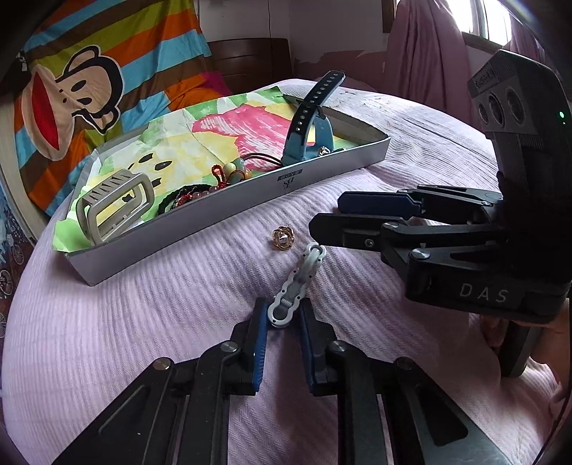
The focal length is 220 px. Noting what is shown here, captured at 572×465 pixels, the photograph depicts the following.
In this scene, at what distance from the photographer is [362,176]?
200 millimetres

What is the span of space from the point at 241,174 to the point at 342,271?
109 mm

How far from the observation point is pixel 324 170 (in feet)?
0.598

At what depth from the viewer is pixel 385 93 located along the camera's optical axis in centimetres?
83.7

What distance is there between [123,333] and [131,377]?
2.7cm

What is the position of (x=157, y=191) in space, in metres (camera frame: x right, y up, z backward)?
(-0.122, 0.057, -0.185)

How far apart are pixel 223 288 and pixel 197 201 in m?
0.058

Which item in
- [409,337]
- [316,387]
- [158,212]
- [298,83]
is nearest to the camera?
[316,387]

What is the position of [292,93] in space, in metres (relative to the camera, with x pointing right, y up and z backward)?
(0.020, 0.319, -0.368)

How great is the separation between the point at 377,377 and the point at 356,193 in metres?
0.117

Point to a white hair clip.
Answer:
[297, 283]

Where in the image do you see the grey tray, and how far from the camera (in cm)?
(218, 207), 14.5 cm

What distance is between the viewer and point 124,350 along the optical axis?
0.085 metres

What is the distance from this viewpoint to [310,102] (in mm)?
153

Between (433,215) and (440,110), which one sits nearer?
(433,215)

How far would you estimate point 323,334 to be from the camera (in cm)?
8.6

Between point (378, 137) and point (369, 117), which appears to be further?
point (369, 117)

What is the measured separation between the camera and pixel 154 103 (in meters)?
0.809

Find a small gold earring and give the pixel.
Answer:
(283, 239)

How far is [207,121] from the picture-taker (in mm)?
283

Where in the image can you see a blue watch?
[311, 122]
